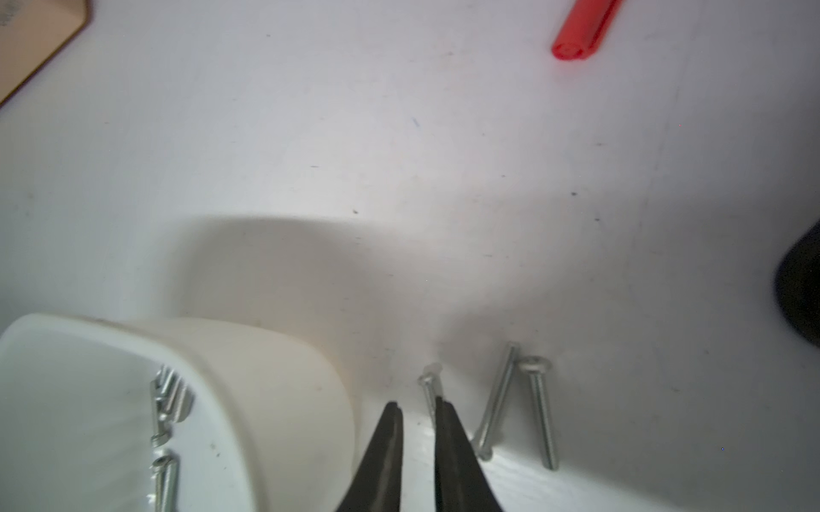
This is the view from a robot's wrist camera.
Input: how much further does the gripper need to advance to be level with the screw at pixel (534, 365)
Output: 0.013 m.
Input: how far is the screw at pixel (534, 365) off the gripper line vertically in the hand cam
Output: Up 0.009 m.
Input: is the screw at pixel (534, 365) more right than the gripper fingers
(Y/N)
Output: Y.
